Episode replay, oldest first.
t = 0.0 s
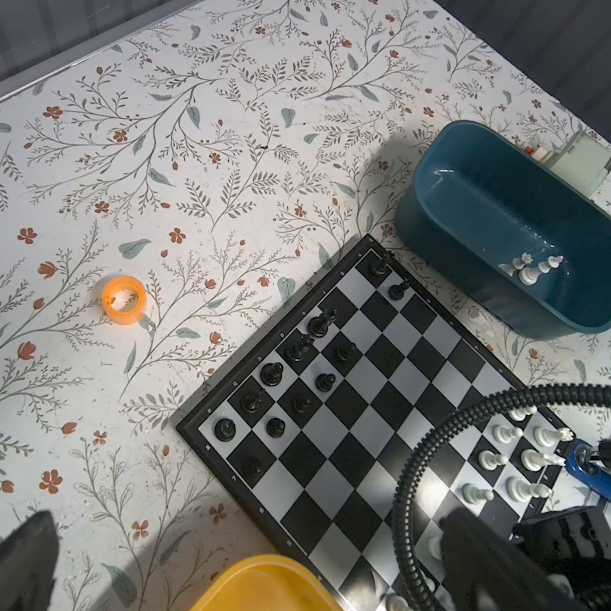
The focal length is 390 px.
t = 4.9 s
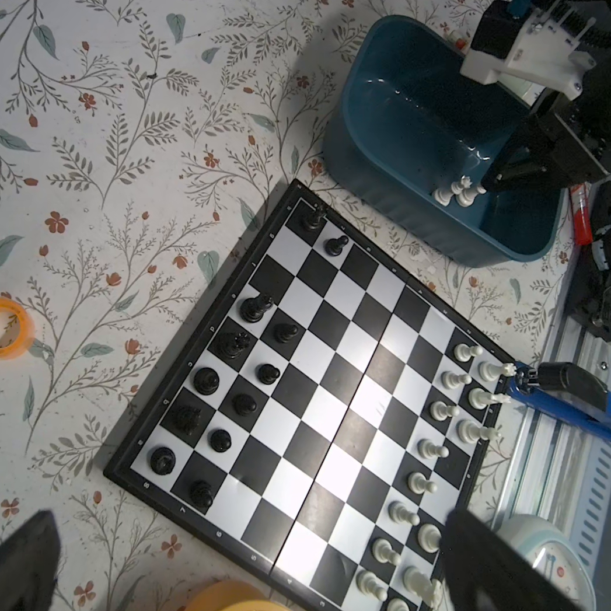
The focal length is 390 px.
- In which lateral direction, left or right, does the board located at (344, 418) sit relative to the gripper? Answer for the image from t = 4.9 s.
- right
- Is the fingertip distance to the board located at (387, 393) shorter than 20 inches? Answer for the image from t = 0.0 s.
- yes
